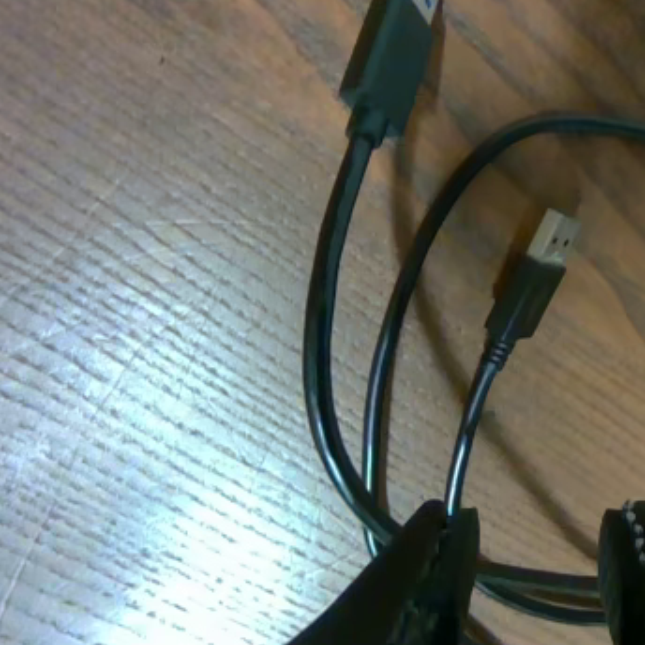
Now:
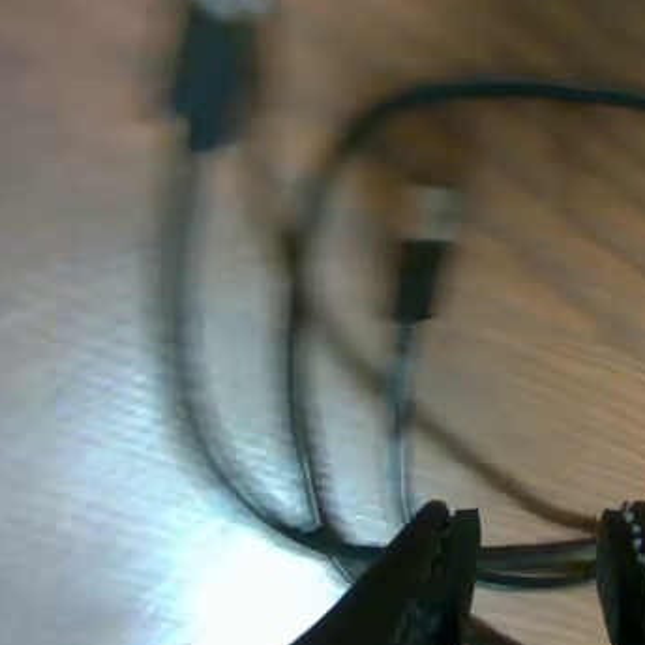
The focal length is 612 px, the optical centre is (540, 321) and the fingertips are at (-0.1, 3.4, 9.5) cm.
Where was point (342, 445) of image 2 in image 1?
[413, 440]
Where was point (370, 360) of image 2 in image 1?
[460, 365]
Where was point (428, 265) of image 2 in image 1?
[545, 288]
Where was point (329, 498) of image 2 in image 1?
[391, 488]
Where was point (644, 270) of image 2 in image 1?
out of view
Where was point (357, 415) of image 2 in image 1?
[434, 415]
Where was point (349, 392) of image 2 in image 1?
[432, 391]
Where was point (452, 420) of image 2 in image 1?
[524, 440]
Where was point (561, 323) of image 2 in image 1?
[640, 365]
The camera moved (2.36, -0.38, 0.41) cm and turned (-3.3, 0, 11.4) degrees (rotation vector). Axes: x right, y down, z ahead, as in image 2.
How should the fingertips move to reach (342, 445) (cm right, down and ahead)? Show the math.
Match in image 1: (413, 440)
Lens distortion: small
Corrected for the turn = (413, 440) rotated by (3.3, 0, -11.4) degrees = (437, 426)
Parallax in x = 437 - 342 = 95 px
Pixels from centre = 437 - 540 = -103 px
Depth = (focal length * move right - pixels from centre * move ahead) / parallax = (612 * 2.36 - (-103) * 0.41) / 95 = (1444.32 - (-42.23)) / 95 = 1486.55 / 95 = 15.6 cm
Right of the camera = (x - centre x) * depth / focal length = (342 - 540) * 15.6 / 612 = -5.0 cm
Down from the camera = (y - centre y) * depth / focal length = (445 - 321) * 15.6 / 612 = 3.2 cm
Offset = (right, down, depth) - fingertips = (-5.0, 3.2, 15.6) - (-0.1, 3.4, 9.5) = (-4.9, -0.2, 6.1) cm
Would closing now pinch that exact spot? no
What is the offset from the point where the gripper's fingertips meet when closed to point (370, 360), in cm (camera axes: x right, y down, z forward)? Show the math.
Match in image 1: (460, 365)
Lens distortion: small
Corrected for the turn = (460, 365) rotated by (3.3, 0, -11.4) degrees = (467, 345)
Parallax in x = 467 - 370 = 97 px
Pixels from centre = 467 - 540 = -73 px
Depth = (focal length * move right - pixels from centre * move ahead) / parallax = (612 * 2.36 - (-73) * 0.41) / 97 = (1444.32 - (-29.93)) / 97 = 1474.25 / 97 = 15.2 cm
Right of the camera = (x - centre x) * depth / focal length = (370 - 540) * 15.2 / 612 = -4.2 cm
Down from the camera = (y - centre y) * depth / focal length = (360 - 321) * 15.2 / 612 = 1.0 cm
Offset = (right, down, depth) - fingertips = (-4.2, 1.0, 15.2) - (-0.1, 3.4, 9.5) = (-4.1, -2.4, 5.7) cm
Would closing now pinch that exact spot? no
